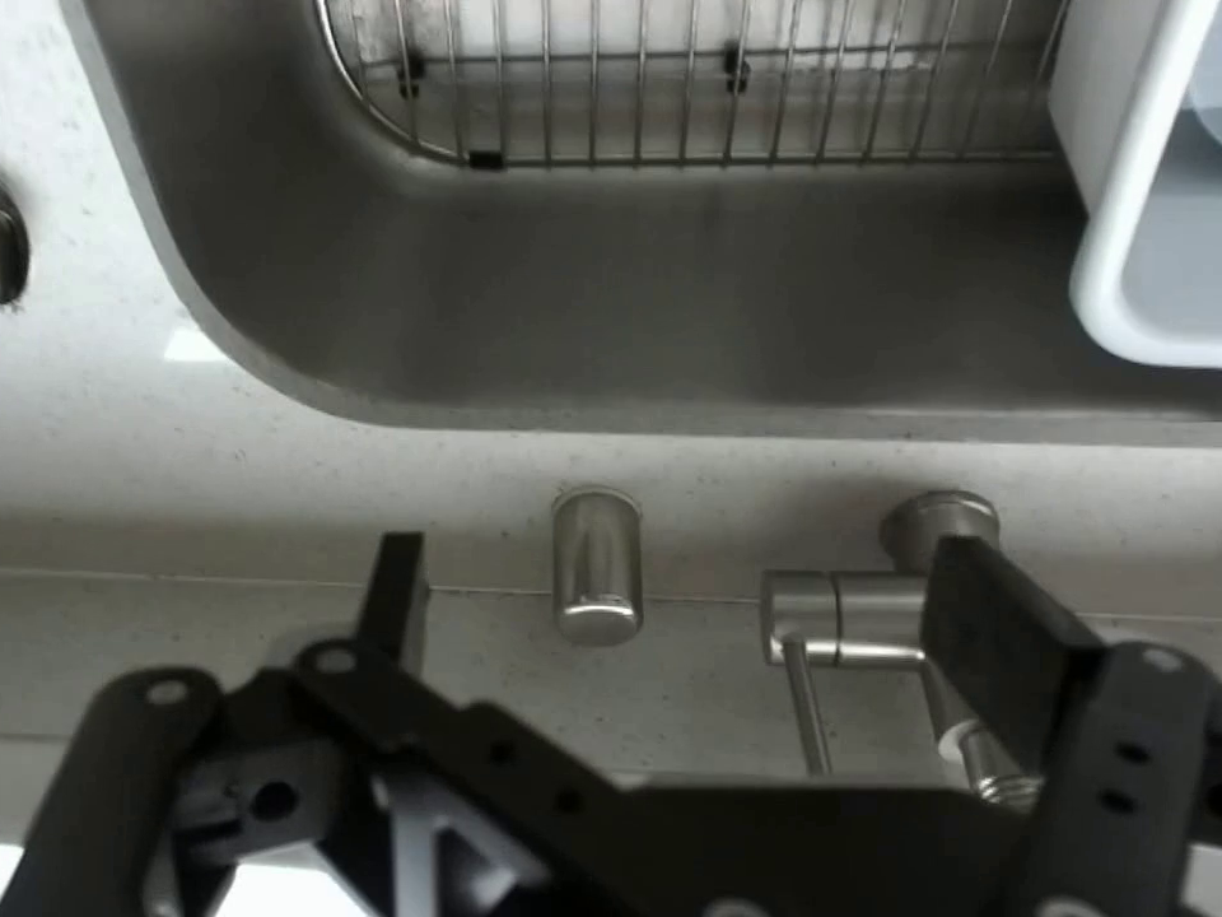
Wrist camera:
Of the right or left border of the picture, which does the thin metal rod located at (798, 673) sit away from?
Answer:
left
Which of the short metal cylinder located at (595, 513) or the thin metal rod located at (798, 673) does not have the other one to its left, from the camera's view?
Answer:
the short metal cylinder
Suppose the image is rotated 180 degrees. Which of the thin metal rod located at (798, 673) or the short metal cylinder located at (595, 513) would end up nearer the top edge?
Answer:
the thin metal rod
